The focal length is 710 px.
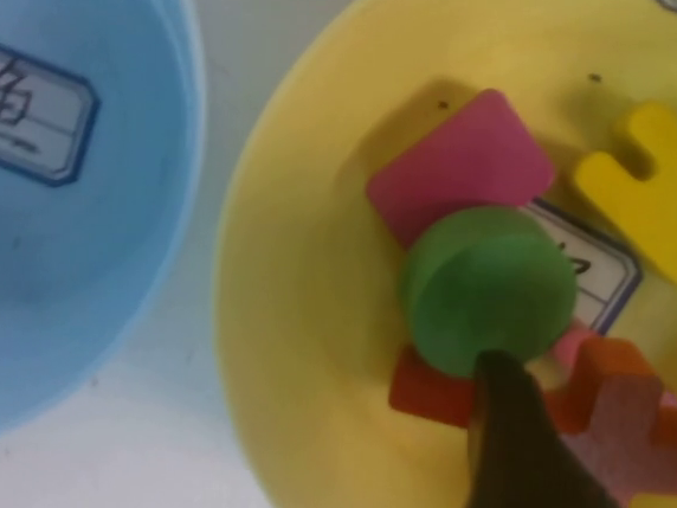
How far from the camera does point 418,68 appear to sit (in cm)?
14.2

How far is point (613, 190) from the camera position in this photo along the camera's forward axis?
0.463ft

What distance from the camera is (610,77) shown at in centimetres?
14.6

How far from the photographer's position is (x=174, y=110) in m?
0.16

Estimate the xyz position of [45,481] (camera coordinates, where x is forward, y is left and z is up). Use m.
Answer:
(0.179, 0.073, -0.057)

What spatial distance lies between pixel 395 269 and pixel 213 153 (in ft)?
0.16

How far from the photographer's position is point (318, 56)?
0.374ft

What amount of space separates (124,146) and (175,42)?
27 millimetres

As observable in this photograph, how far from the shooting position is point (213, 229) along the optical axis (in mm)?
165

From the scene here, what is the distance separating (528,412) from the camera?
0.302 feet

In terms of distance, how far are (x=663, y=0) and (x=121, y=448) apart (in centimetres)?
15.0

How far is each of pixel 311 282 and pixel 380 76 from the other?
0.04 metres

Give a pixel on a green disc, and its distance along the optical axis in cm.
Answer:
(490,287), 13.5 cm

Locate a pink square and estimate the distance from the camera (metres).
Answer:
(468, 160), 0.143 metres

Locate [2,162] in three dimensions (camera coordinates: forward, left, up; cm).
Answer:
(16.6, 7.7, 2.1)

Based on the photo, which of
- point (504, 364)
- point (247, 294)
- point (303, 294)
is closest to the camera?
point (504, 364)

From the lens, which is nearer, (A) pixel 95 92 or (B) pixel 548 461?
(B) pixel 548 461

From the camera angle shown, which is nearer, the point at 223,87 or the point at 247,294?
the point at 247,294

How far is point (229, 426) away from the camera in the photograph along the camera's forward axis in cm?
17.1
